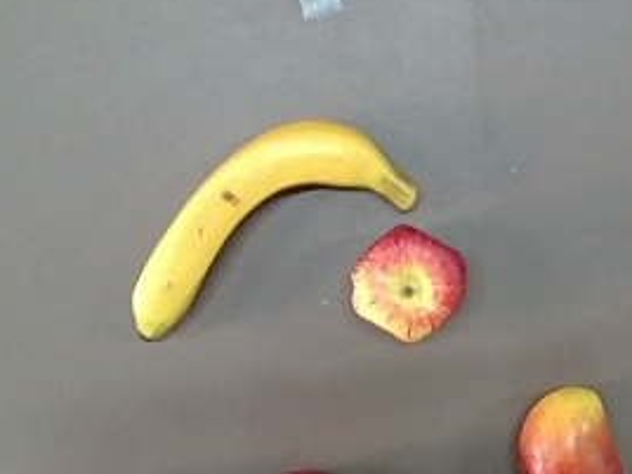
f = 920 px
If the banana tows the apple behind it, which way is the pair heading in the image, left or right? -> left
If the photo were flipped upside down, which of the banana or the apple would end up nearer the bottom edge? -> the banana
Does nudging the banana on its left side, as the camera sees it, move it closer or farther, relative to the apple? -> closer
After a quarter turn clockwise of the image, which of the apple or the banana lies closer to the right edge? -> the banana
